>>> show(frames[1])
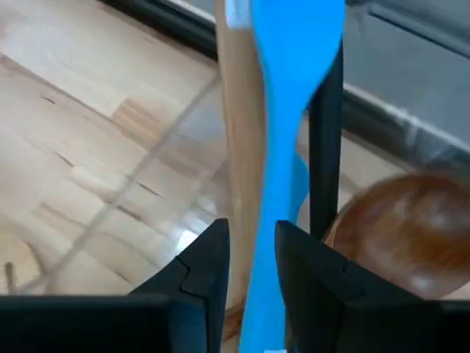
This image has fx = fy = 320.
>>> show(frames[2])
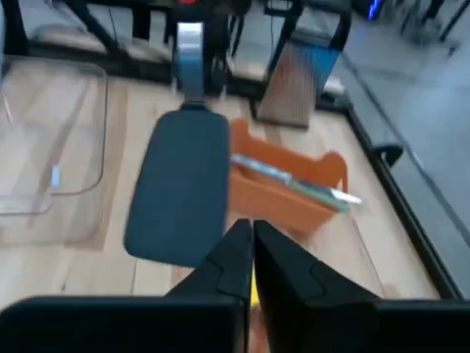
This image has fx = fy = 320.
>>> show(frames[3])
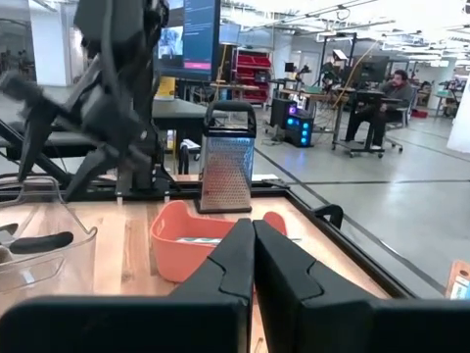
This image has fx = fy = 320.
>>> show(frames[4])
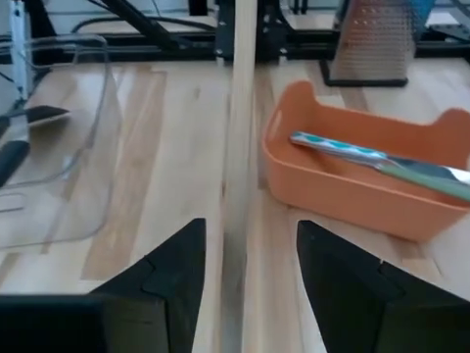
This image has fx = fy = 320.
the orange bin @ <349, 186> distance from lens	29 centimeters
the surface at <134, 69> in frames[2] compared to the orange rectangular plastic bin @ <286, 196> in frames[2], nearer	the orange rectangular plastic bin @ <286, 196> in frames[2]
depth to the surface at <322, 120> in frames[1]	17 centimeters
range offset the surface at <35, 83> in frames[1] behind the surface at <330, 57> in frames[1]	10 centimeters
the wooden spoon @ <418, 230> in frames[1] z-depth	15 centimeters
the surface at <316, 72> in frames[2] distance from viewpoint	62 centimeters
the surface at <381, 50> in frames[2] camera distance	389 centimeters
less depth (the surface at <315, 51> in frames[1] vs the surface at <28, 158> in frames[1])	the surface at <315, 51> in frames[1]
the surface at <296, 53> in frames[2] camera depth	59 centimeters
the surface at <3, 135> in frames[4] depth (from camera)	44 centimeters
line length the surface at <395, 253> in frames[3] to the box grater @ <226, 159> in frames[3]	214 centimeters
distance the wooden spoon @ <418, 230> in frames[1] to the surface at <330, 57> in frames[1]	9 centimeters
